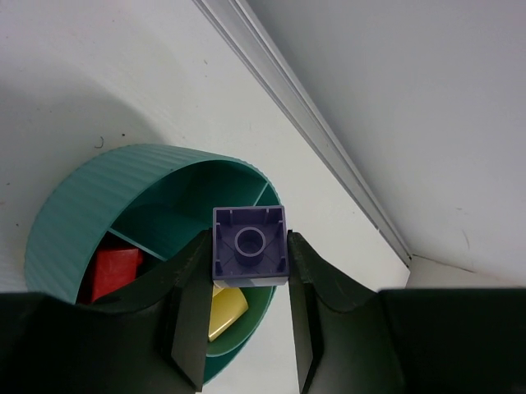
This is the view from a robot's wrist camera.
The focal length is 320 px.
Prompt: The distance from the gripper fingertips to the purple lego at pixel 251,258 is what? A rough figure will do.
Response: 2 centimetres

